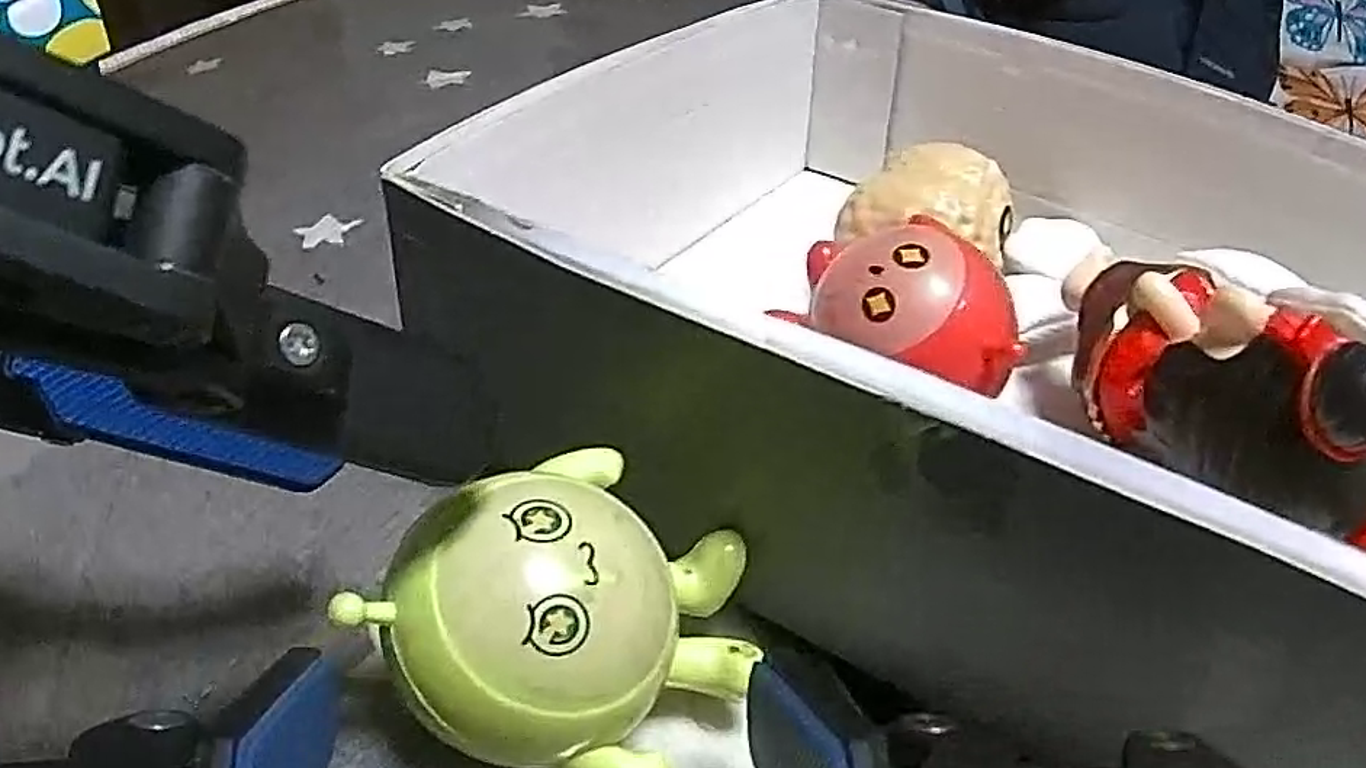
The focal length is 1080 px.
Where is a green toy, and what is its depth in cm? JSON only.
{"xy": [527, 613], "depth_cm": 15.8}
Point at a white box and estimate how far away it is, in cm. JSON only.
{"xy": [1012, 574], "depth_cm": 15.7}
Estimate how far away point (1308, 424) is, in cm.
16.4
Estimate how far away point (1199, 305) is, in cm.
21.3
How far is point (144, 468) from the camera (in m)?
0.268
